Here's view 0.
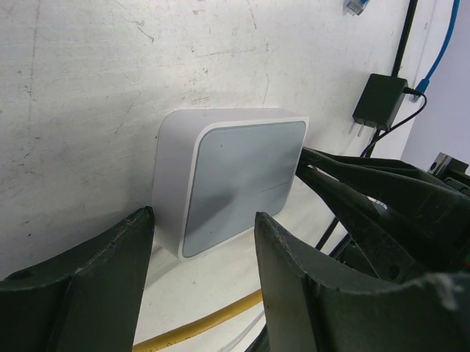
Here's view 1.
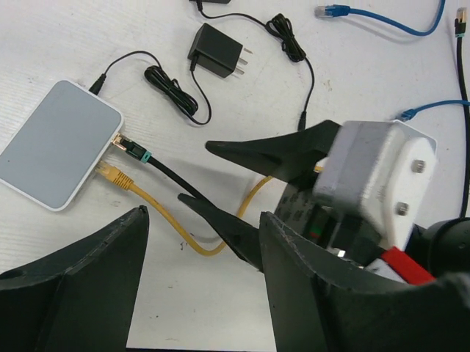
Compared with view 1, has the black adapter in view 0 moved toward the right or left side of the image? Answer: Right
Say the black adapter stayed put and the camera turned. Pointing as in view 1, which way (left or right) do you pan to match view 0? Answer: Left
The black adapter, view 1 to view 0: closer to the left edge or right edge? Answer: Right edge
